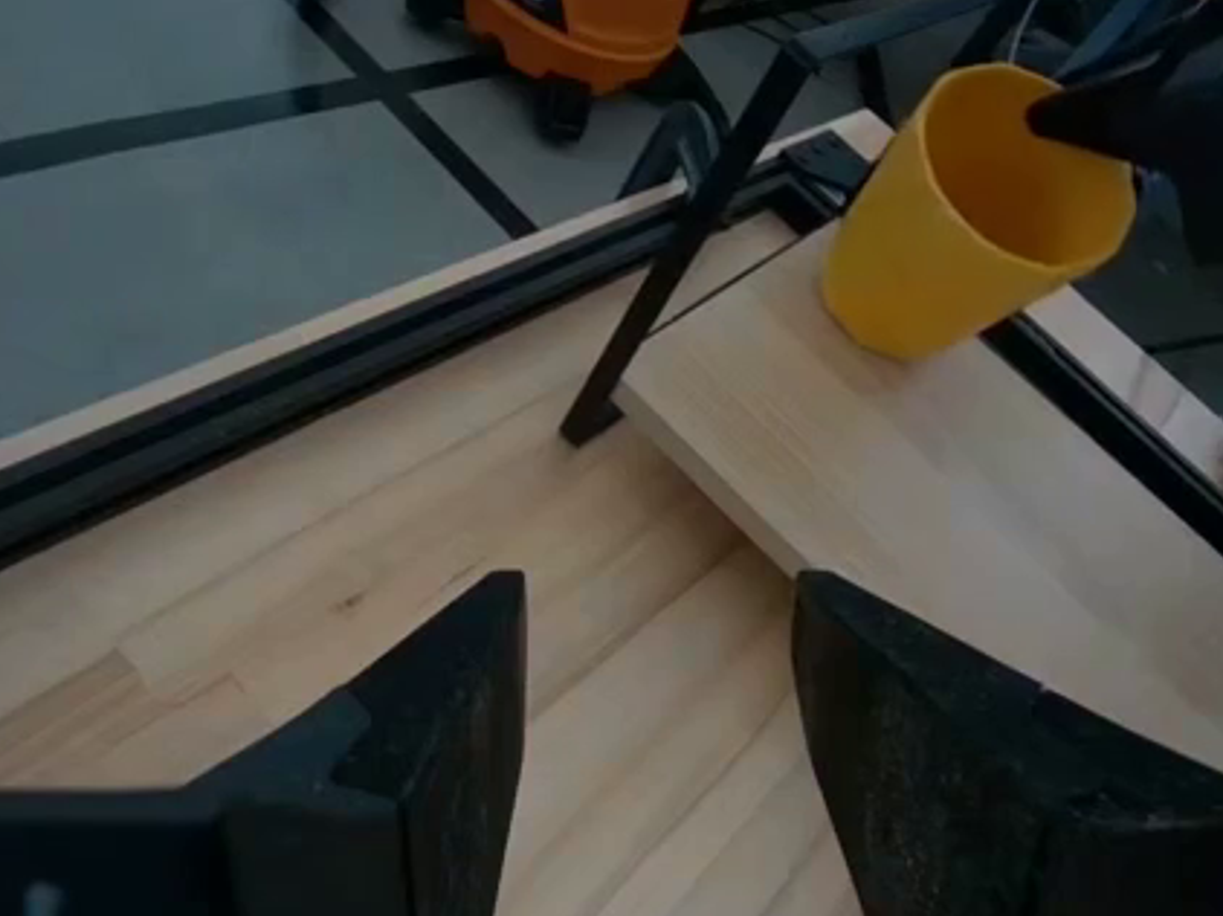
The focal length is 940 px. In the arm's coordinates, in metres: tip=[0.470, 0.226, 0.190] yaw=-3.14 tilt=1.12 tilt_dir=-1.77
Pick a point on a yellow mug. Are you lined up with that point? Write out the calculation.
Yellow mug: pixel (957, 259)
Going straight down, the gripper lands: below the image
Error right in the image ~ 0.158 m
Error up in the image ~ 0.227 m
Image right, in the arm's axes = (cos(yaw), sin(yaw)) = (cos(-3.14), sin(-3.14)) = (-1.000, -0.002)
Image up, in the arm's axes = (-sin(yaw), cos(yaw)) = (0.002, -1.000)
Move = error right * image right + error up * image up = 0.158 * (-1.000, -0.002) + 0.227 * (0.002, -1.000) = (-0.158, -0.227) m
Target = tip + move = (0.470, 0.226) + (-0.158, -0.227) = (0.312, -0.001) m
Length of the move = sqrt((-0.158)**2 + (-0.227)**2) = 0.277 m
Lined up (within 0.02 m)? 0.277 >= 0.02, so no
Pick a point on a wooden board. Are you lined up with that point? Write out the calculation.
Wooden board: pixel (905, 476)
Going straight down, the gripper lands: below the image
Error right in the image ~ 0.182 m
Error up in the image ~ 0.190 m
Image right, in the arm's axes = (cos(yaw), sin(yaw)) = (cos(-3.14), sin(-3.14)) = (-1.000, -0.002)
Image up, in the arm's axes = (-sin(yaw), cos(yaw)) = (0.002, -1.000)
Move = error right * image right + error up * image up = 0.182 * (-1.000, -0.002) + 0.190 * (0.002, -1.000) = (-0.182, -0.190) m
Target = tip + move = (0.470, 0.226) + (-0.182, -0.190) = (0.288, 0.036) m
Length of the move = sqrt((-0.182)**2 + (-0.190)**2) = 0.263 m
Lined up (within 0.02 m)? 0.263 >= 0.02, so no
